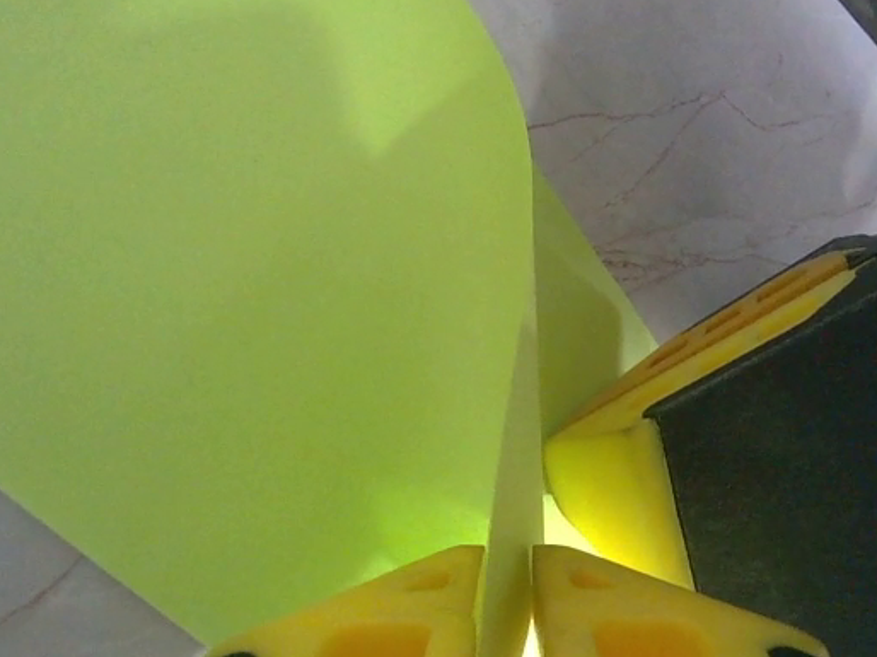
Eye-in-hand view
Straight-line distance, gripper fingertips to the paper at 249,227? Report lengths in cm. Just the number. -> 6.4
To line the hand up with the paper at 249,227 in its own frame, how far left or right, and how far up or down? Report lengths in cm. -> left 3.9; up 4.2
